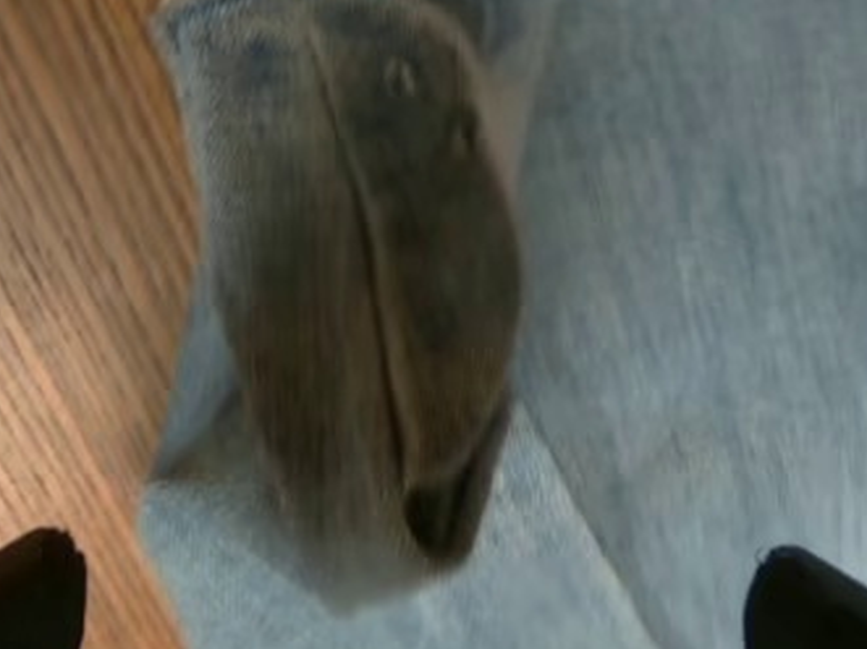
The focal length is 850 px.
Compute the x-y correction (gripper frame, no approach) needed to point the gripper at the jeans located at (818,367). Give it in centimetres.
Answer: right by 8.7, down by 2.7
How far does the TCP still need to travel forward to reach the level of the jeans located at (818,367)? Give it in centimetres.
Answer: 8.7
